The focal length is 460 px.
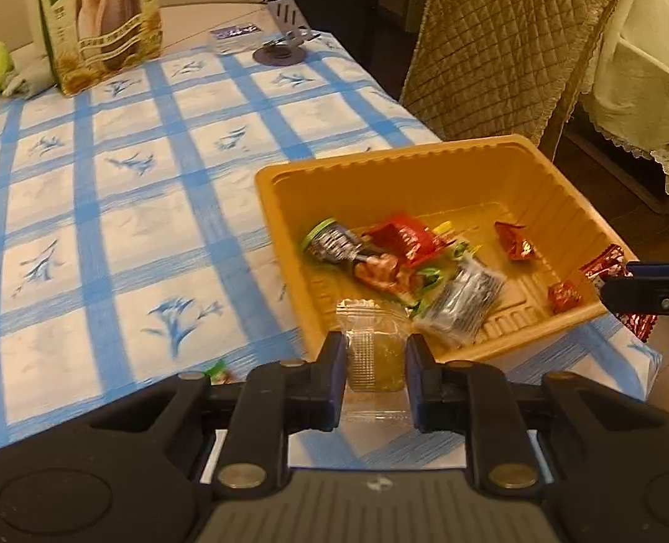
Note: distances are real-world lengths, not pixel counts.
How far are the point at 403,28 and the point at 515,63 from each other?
2215mm

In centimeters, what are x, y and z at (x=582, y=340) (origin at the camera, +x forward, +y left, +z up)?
(35.1, -20.8, -6.3)

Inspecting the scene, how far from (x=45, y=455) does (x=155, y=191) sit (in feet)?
1.41

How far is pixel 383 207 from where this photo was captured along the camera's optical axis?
1.392ft

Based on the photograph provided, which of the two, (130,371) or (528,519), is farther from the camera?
(130,371)

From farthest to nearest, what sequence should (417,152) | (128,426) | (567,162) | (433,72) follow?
1. (567,162)
2. (433,72)
3. (417,152)
4. (128,426)

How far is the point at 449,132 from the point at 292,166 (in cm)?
77.0

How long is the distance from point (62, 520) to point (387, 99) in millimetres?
626

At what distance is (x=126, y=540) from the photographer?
0.05m

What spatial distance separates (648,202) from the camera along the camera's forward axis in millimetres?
1633

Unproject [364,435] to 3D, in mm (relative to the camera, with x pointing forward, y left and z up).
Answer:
(300, -18, -111)

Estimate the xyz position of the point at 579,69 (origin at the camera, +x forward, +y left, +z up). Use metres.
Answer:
(0.740, -0.468, 0.384)

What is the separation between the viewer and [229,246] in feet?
1.34

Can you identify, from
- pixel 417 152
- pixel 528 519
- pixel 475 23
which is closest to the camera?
pixel 528 519

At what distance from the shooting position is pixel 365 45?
46.34 inches

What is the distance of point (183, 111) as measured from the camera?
1.826ft

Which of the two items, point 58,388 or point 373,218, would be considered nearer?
point 58,388

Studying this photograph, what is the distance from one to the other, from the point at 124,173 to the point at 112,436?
1.527 feet

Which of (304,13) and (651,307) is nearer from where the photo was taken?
(651,307)

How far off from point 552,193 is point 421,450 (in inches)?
10.43

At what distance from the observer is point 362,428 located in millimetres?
304

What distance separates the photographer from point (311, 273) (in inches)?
15.34

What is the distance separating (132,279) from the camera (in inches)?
14.88
